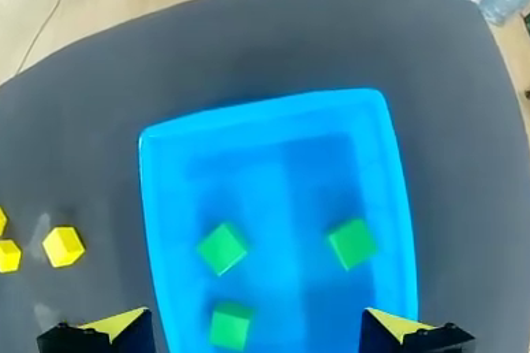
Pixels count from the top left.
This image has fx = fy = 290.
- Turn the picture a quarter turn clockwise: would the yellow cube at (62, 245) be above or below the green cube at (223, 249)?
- above
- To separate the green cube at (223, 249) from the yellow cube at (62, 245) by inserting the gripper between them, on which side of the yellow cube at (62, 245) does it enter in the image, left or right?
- right
